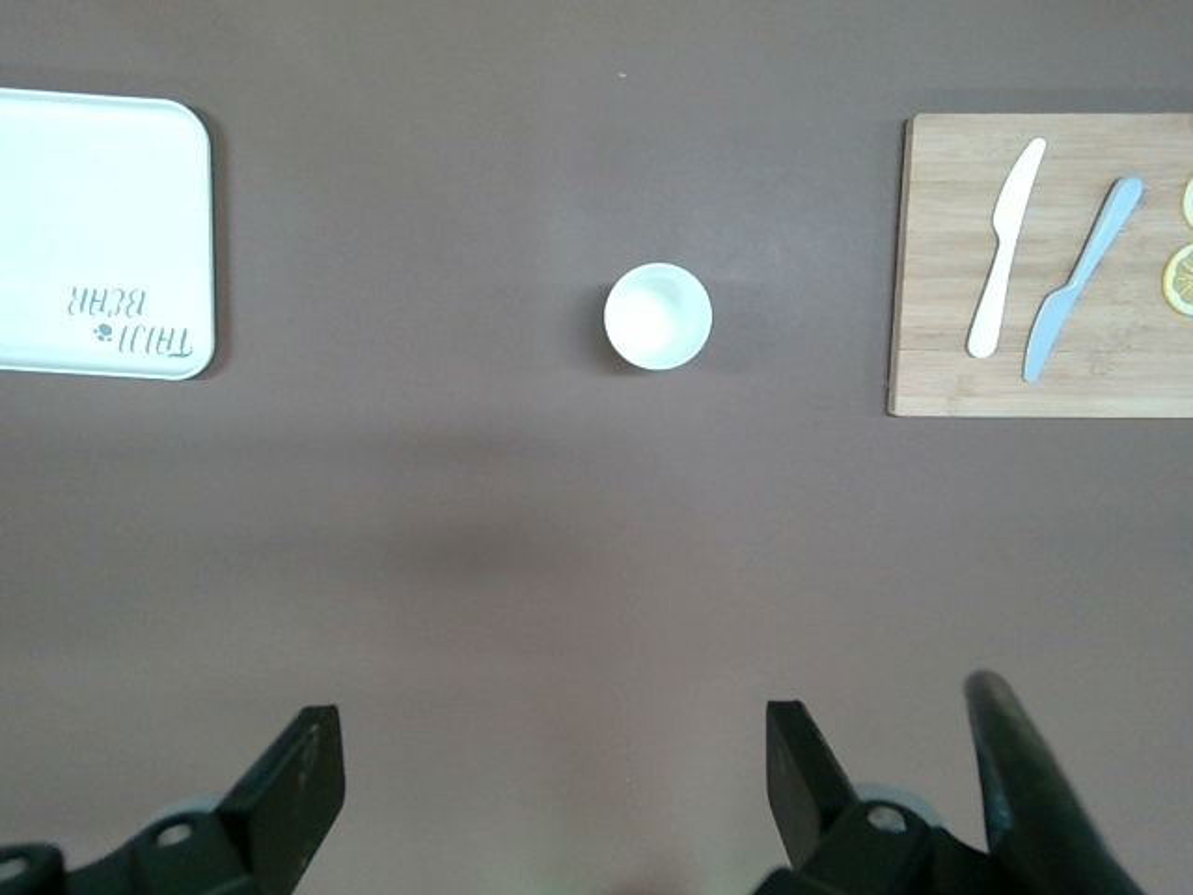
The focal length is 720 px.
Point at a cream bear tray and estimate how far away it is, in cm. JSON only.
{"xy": [103, 234], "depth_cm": 58.9}
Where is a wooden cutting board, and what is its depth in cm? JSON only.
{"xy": [1044, 280], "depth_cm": 57.8}
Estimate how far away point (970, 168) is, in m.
0.566
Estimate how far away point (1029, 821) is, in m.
0.103
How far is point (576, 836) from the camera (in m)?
0.674
